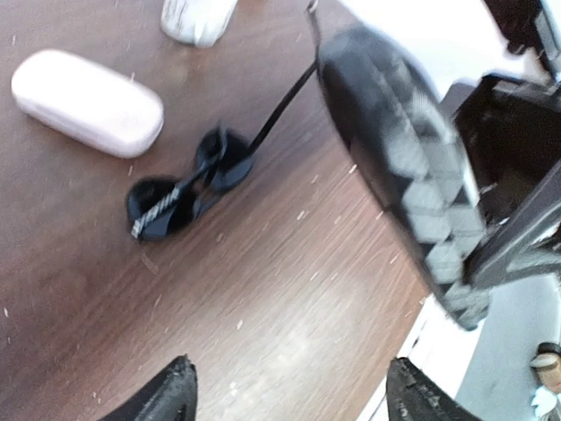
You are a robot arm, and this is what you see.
Is the pink case located at (x=86, y=103) or is the black woven hard case located at (x=406, y=167) the farther one from the camera? -> pink case
Tell me the distance from the camera to the surface at (x=498, y=268). I need it in centimeters. -> 8.5
Check whether the distance from the camera to the surface at (x=147, y=87) is below 50cm. -> Yes.
What's the spatial distance between the pink case located at (x=86, y=103) and the black woven hard case located at (x=406, y=167) in centimeters? -> 24.9
What's the distance from my viewpoint to the surface at (x=358, y=49) in centimeters? -> 6.3
How far from the camera would you say the surface at (x=152, y=31) is in centimeters? -> 30.8
